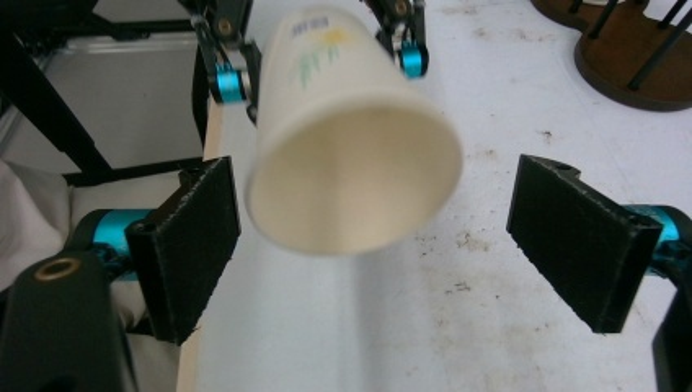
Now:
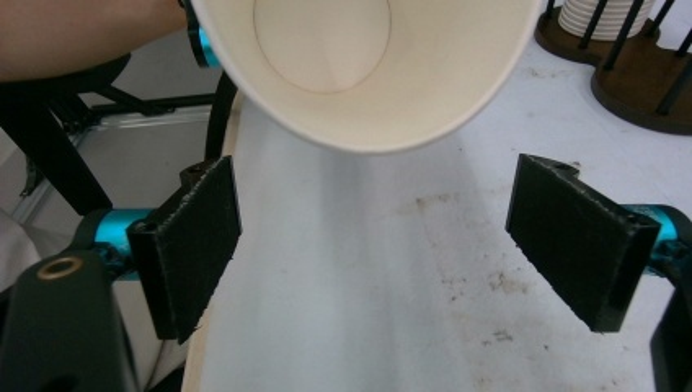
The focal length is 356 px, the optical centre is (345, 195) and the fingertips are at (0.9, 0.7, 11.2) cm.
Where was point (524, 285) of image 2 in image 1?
[486, 244]
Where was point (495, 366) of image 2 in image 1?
[453, 311]
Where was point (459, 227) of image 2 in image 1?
[435, 190]
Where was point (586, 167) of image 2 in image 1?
[556, 137]
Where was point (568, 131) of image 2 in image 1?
[546, 100]
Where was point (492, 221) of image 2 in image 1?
[465, 185]
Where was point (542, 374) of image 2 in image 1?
[491, 318]
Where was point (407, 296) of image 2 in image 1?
[383, 250]
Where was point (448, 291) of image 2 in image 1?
[419, 247]
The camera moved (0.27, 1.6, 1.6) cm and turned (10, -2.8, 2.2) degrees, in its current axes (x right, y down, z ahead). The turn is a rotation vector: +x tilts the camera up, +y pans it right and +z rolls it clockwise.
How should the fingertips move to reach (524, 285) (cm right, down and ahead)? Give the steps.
In image 1: (486, 244)
Lens distortion: small
Without the rotation = (486, 244) rotated by (-10, 2.8, -2.2) degrees = (516, 305)
Parallax in y = 305 − 285 = 20 px
Pixels from centre = 305 − 195 = 110 px
Depth = (focal length × move down − pixels from centre × move ahead) ÷ parallax = (356 × 1.6 − 110 × 1.6) ÷ 20 = (569.6 − 176) ÷ 20 = 393.6 ÷ 20 = 19.7 cm
Right of the camera = (x − centre x) × depth ÷ focal length = (524 − 345) × 19.7 ÷ 356 = 9.9 cm
Down from the camera = (y − centre y) × depth ÷ focal length = (285 − 195) × 19.7 ÷ 356 = 5.0 cm
From the fingertips = (right, down, depth) − fingertips = (9.9, 5.0, 19.7) − (0.9, 0.7, 11.2) = (9.0, 4.3, 8.5) cm
Between the fingers? no
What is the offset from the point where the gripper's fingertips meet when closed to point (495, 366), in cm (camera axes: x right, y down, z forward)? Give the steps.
In image 1: (453, 311)
Lens distortion: small
Without the rotation = (453, 311) rotated by (-10, 2.8, -2.2) degrees = (488, 382)
Parallax in y = 382 − 366 = 16 px
Pixels from centre = 382 − 195 = 187 px
Depth = (focal length × move down − pixels from centre × move ahead) ÷ parallax = (356 × 1.6 − 187 × 1.6) ÷ 16 = (569.6 − 299.2) ÷ 16 = 270.4 ÷ 16 = 16.9 cm
Right of the camera = (x − centre x) × depth ÷ focal length = (495 − 345) × 16.9 ÷ 356 = 7.1 cm
Down from the camera = (y − centre y) × depth ÷ focal length = (366 − 195) × 16.9 ÷ 356 = 8.1 cm
From the fingertips = (right, down, depth) − fingertips = (7.1, 8.1, 16.9) − (0.9, 0.7, 11.2) = (6.2, 7.4, 5.7) cm
Between the fingers? no
